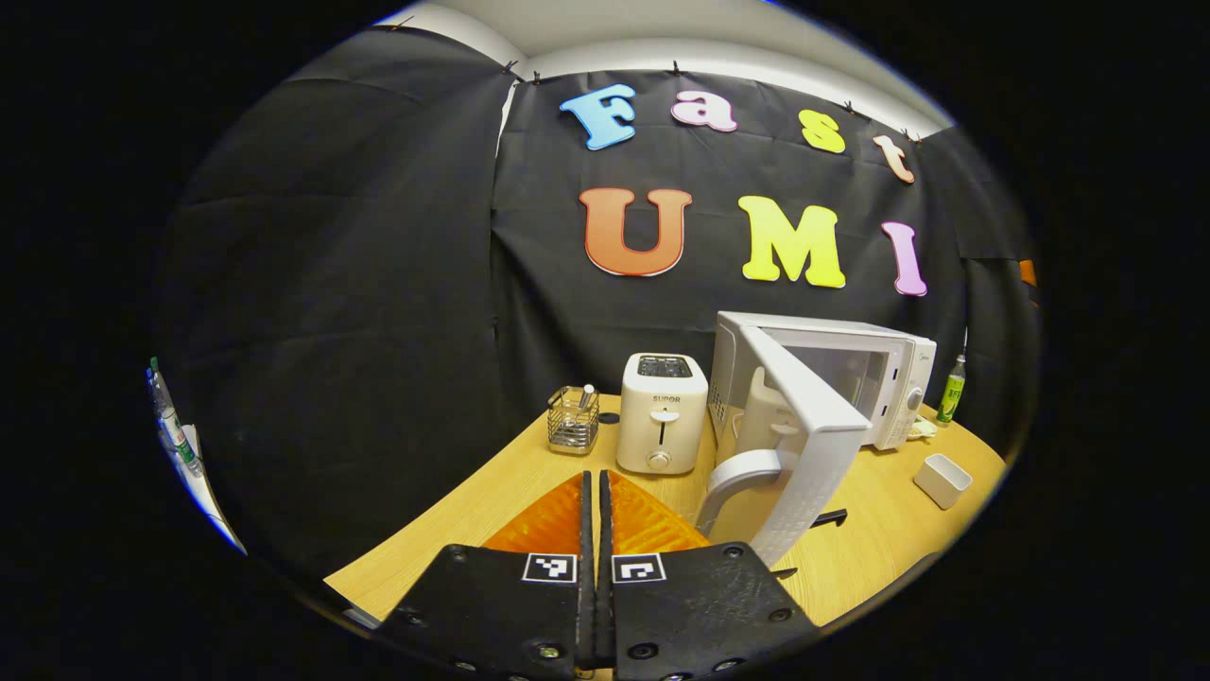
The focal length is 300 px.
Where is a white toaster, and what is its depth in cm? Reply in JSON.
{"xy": [665, 384], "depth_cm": 37.4}
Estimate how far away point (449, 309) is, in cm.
69.4
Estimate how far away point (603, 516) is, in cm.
10.0
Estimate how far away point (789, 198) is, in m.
0.641
